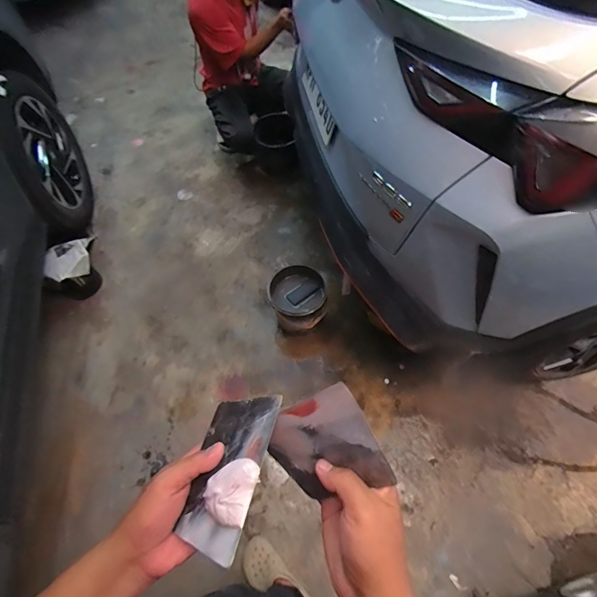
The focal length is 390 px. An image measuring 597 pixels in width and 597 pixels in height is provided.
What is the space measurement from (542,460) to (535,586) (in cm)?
39.4

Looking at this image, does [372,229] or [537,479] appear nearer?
[372,229]

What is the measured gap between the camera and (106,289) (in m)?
1.946

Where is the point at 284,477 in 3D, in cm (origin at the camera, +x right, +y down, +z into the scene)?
(-5.1, 66.3, 145.1)

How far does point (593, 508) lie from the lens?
133.4 centimetres

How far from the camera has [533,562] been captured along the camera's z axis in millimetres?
1262

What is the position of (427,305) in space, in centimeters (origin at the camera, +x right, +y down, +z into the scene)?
(36.5, 2.1, 111.3)

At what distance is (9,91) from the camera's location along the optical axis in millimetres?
1697

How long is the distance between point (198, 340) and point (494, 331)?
4.119 feet

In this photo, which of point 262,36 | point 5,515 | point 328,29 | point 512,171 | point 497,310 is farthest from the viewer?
point 262,36

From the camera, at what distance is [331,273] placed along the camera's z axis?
176.4 centimetres

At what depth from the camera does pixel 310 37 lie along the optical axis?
137.1 cm

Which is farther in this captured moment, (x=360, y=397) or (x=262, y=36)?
(x=262, y=36)

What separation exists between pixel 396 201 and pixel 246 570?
3.997 feet

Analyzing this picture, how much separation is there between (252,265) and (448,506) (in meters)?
1.295

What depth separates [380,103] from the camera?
1166mm

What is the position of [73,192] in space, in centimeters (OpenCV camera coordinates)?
(-117.0, -54.9, 203.7)

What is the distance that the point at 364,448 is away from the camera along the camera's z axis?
0.330m

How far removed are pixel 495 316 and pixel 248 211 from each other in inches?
59.47

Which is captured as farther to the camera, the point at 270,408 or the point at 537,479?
the point at 537,479

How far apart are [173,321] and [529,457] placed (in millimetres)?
1505

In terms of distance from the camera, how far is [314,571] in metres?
1.294

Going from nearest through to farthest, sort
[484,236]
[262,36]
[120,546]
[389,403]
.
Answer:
[120,546], [484,236], [389,403], [262,36]
